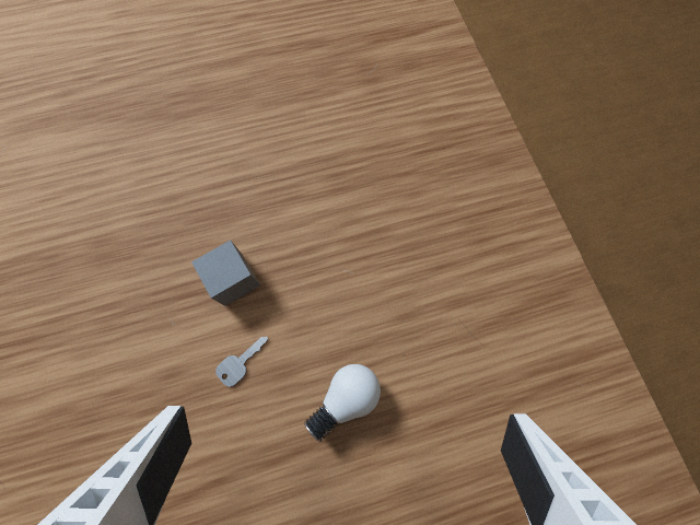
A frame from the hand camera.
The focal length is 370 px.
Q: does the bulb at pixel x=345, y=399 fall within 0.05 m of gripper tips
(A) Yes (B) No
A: (B)
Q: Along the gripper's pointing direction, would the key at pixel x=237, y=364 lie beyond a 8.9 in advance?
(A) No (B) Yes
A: (A)
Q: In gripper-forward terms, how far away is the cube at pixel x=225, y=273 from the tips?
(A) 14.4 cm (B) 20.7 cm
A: (A)
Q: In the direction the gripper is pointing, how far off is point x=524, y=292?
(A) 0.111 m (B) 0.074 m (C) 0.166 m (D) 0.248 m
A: (C)
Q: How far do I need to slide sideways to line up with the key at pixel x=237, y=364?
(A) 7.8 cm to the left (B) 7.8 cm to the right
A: (A)
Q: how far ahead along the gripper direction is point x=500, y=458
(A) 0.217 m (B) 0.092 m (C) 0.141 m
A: (B)
